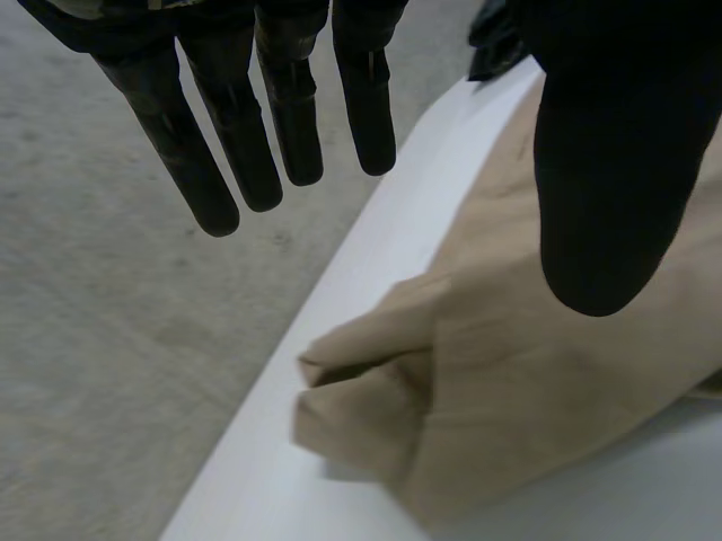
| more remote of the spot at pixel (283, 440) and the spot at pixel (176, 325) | The spot at pixel (176, 325) |
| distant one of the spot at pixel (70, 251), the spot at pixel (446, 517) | The spot at pixel (70, 251) |
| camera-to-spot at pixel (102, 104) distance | 20.4 in |
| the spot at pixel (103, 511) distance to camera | 16.2 in |
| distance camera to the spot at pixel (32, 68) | 19.1 in |
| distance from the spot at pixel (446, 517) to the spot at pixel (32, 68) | 23.7 in |
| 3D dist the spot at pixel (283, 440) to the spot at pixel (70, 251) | 12.1 in |
